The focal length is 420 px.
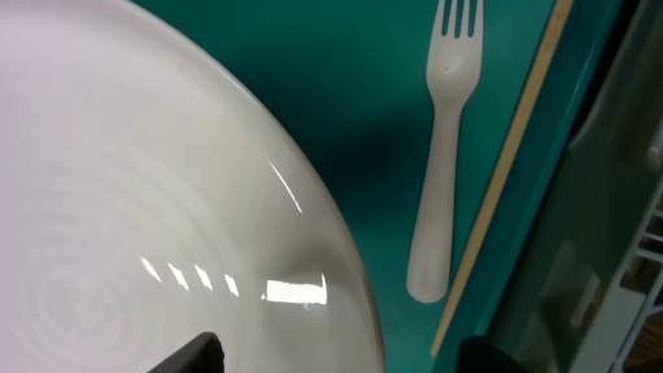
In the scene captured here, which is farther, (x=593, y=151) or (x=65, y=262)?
(x=593, y=151)

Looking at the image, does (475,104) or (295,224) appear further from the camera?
(475,104)

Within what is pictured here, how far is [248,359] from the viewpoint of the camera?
0.122m

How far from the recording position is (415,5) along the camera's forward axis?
8.18 inches

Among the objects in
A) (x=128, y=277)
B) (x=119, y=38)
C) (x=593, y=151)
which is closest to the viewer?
(x=119, y=38)

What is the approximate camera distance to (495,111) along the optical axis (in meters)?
0.205

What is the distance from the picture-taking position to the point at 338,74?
226mm

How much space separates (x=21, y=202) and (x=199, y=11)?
6.36 inches

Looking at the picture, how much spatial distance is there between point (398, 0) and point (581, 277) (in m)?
0.149

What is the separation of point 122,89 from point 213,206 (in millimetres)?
36

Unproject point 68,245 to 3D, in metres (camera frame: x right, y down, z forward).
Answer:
(-0.077, 0.017, 0.124)

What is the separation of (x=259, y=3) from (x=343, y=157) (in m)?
0.095

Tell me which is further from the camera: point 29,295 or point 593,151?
point 593,151

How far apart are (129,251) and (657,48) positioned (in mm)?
175

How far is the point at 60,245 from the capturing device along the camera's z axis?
0.124 meters

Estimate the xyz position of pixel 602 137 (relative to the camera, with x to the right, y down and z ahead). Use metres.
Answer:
(0.099, -0.018, 0.152)

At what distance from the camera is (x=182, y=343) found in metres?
0.127

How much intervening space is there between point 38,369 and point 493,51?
8.76 inches

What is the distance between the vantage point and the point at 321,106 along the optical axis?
231 mm

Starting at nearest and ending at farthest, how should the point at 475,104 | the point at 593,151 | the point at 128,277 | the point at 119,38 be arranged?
1. the point at 119,38
2. the point at 128,277
3. the point at 593,151
4. the point at 475,104

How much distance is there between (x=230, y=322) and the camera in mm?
121

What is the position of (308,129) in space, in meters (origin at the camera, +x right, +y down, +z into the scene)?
(-0.012, -0.031, 0.236)

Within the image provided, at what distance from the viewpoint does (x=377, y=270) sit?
0.784ft
